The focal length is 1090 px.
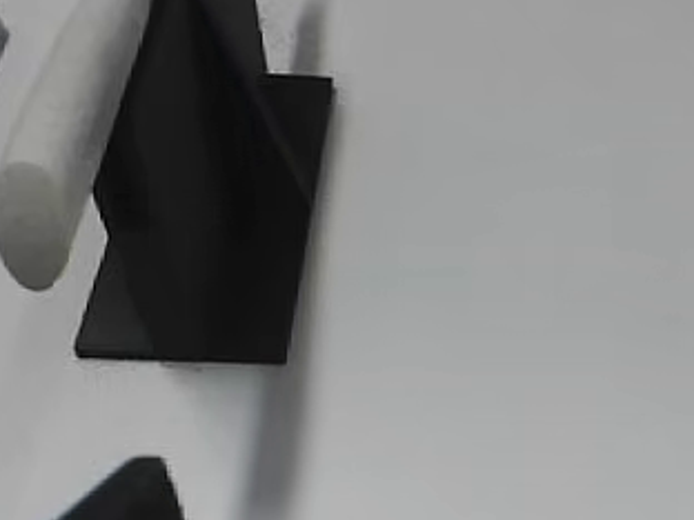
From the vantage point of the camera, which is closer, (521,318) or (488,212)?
(521,318)

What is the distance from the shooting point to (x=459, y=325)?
16.60 inches

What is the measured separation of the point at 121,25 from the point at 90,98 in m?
0.035

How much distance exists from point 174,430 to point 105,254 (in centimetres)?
8.7

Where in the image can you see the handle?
[70,96]

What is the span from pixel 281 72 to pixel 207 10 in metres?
0.134

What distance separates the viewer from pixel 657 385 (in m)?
0.397

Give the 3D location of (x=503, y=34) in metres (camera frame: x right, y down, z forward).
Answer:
(0.076, -0.109, 0.530)

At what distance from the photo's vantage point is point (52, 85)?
0.985ft

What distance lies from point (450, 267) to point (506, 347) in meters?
0.045

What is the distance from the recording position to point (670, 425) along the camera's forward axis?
0.386 meters

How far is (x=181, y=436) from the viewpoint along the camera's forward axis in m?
0.399

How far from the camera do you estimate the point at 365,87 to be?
1.679ft

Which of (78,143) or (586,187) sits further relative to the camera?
(586,187)

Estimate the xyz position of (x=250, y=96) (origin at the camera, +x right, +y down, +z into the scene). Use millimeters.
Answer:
(-35, -61, 419)

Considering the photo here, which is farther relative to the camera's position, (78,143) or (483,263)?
(483,263)

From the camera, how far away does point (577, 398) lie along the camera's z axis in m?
0.396

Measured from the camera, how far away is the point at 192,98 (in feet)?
1.262
